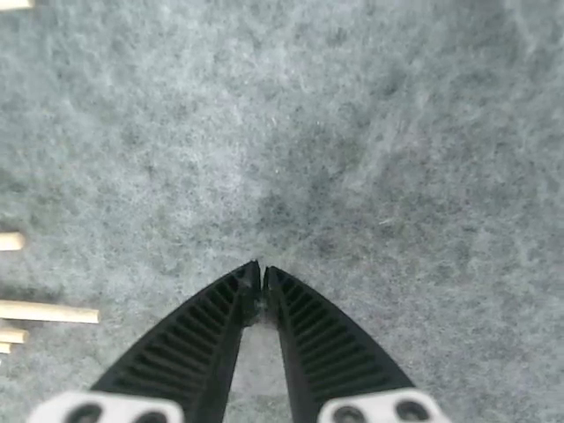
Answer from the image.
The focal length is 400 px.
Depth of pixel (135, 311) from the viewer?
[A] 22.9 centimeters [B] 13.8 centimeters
[B]
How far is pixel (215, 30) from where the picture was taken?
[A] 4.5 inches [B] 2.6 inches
[A]
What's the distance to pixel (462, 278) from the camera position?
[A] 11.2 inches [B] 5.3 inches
[B]
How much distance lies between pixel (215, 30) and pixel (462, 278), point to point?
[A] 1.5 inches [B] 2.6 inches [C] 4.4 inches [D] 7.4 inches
[C]
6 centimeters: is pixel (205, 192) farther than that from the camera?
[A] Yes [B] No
[A]
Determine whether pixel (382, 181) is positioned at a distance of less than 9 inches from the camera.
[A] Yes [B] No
[A]
